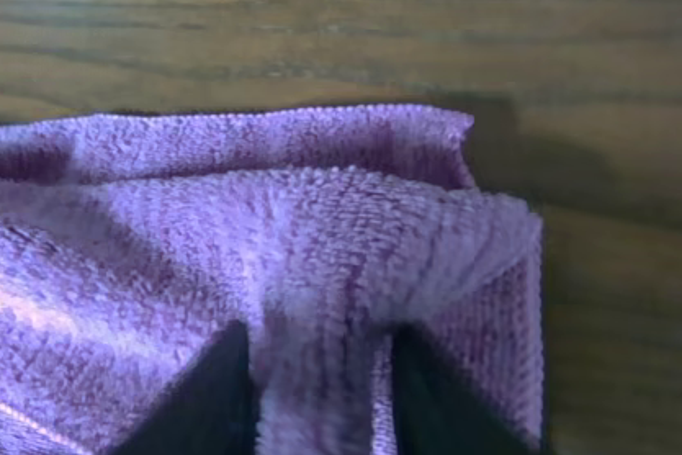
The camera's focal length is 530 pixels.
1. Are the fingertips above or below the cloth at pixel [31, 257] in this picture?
below
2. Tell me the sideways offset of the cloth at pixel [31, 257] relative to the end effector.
left: 0.078 m
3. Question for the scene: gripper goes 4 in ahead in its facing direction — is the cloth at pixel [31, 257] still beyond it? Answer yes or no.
no
